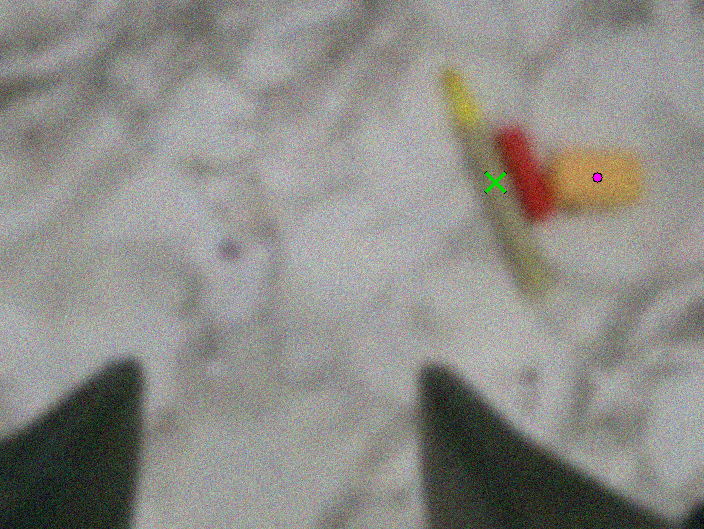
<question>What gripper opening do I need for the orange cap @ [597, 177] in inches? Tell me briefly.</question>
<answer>Approximately 0.9 in.</answer>
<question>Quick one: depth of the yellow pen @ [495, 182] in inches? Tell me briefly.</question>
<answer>14.4 in, roughly.</answer>
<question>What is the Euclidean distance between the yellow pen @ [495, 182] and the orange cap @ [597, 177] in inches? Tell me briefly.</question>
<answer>Estimated: 1.7 in.</answer>
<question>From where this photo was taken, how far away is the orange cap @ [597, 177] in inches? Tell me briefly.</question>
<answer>Maybe 14.4 in.</answer>
